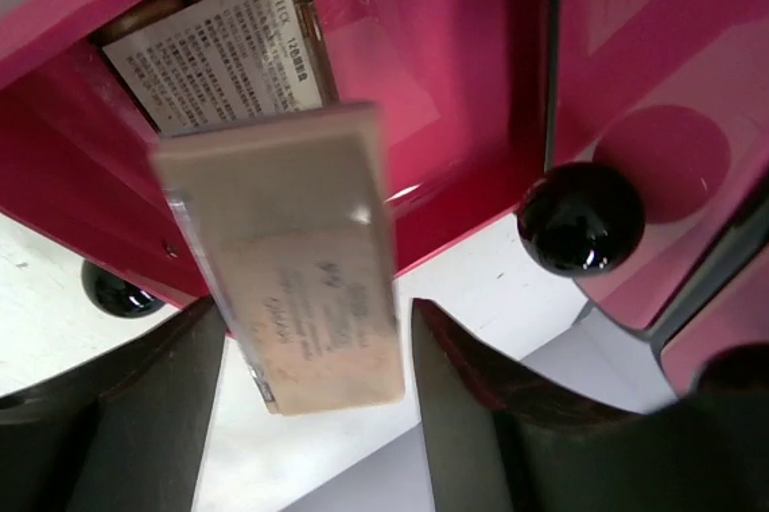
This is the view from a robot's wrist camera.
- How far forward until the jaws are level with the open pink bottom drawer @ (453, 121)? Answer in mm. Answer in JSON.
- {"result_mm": 97}
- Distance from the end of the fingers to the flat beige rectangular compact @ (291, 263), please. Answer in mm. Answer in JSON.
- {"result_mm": 38}
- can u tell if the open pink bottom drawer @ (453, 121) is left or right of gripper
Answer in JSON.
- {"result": "right"}
